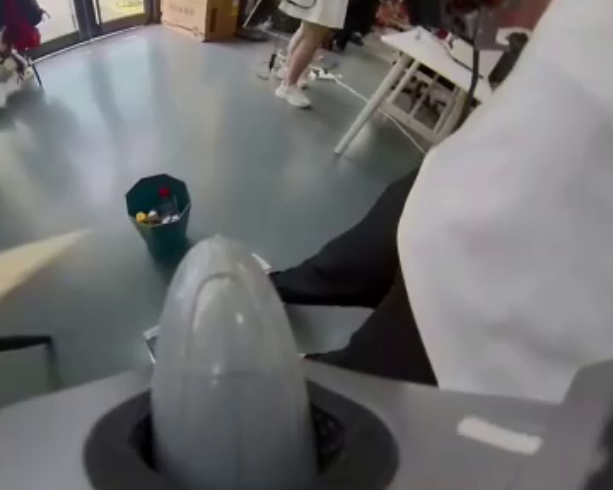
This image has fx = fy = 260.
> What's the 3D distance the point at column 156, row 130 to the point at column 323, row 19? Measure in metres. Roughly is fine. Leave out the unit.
1.2
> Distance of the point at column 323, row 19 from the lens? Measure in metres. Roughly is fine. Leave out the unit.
1.3
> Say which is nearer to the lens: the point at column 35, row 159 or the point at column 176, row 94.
point at column 35, row 159
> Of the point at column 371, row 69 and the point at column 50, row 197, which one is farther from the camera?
point at column 371, row 69
